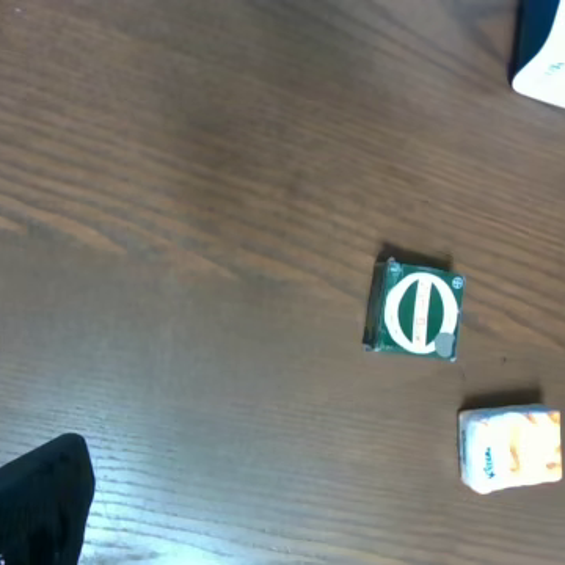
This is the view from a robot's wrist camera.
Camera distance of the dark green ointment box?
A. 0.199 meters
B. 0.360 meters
B
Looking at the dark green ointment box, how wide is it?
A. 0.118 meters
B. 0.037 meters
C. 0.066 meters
C
